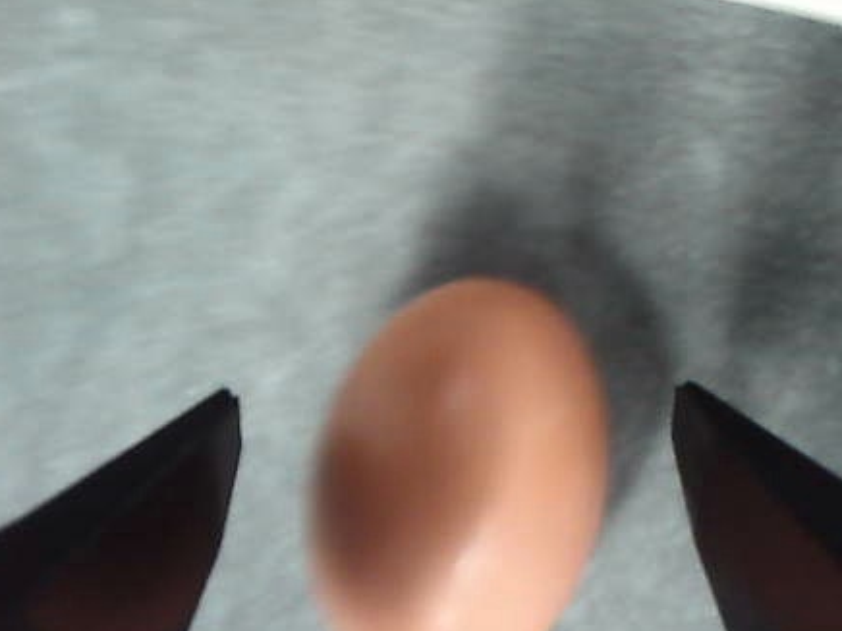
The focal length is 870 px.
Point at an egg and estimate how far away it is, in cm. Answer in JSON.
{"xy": [460, 483], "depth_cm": 11.6}
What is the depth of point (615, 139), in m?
0.152
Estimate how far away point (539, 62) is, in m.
0.156
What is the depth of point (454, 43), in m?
0.160
